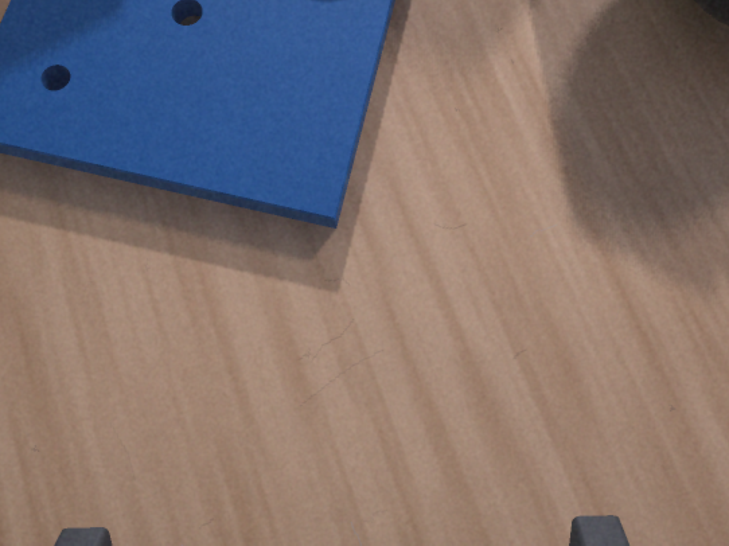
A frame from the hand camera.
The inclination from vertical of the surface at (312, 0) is 90°.
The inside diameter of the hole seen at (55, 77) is 0.009 metres.
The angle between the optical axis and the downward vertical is 13°.
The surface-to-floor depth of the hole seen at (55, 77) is 0.008 metres.
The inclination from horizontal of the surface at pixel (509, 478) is 0°.
